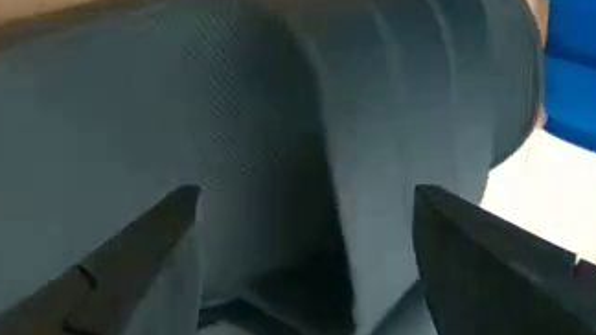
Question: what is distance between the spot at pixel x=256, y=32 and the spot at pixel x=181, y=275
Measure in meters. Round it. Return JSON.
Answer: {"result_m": 0.06}

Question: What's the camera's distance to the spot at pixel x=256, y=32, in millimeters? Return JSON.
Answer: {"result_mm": 126}

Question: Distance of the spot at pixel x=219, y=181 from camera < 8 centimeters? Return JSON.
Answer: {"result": false}

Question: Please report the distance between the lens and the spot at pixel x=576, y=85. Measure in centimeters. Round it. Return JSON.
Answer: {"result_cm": 25}

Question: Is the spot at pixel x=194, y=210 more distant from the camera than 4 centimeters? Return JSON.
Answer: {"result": true}

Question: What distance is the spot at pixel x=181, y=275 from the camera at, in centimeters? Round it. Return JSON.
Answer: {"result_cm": 8}

